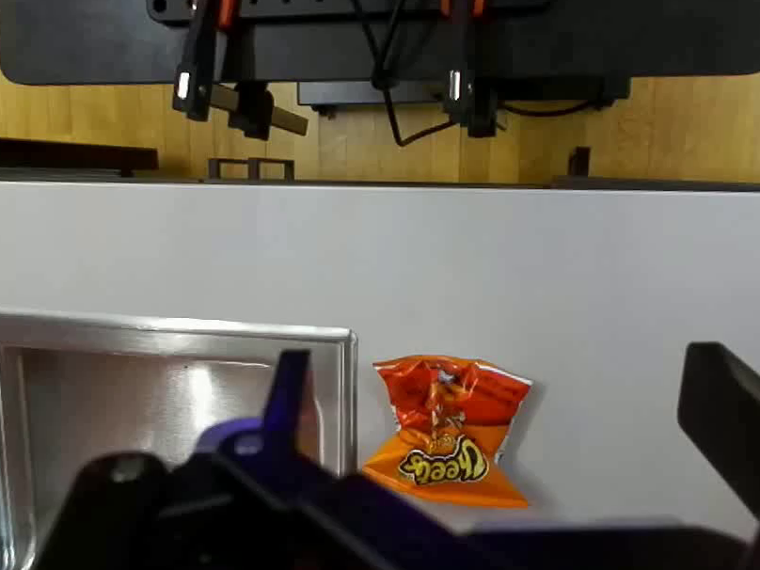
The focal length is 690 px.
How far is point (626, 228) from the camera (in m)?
0.483
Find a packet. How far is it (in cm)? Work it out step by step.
Position in the image: (456, 395)
Edge pixels: (443, 502), (459, 359)
Size in the image = √((459 - 443)² + (502 - 359)²) = 144 px
Real size ≈ 10.5 cm
Depth = focal length × real size / size in the image = 690 × 10.5 / 144 = 50.3 cm
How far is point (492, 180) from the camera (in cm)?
135.3
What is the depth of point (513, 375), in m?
0.506
